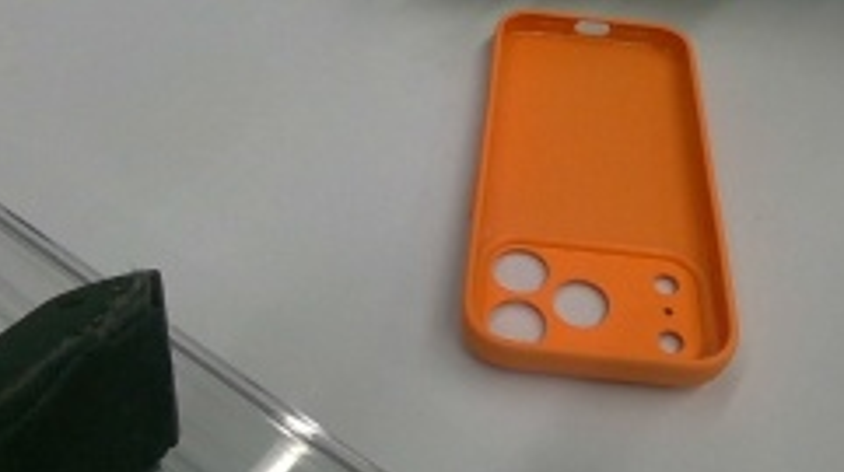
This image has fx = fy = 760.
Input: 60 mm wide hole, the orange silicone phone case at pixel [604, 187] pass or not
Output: nope
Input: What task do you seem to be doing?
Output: Probably picking up a phone case
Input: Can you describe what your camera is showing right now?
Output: An empty orange phone case lies open side up on a pale surface, with a dark gripper tip and a clear plastic edge at the lower left.
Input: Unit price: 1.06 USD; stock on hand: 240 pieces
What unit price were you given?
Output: 1.06 USD
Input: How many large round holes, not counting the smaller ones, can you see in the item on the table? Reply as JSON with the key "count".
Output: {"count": 3}
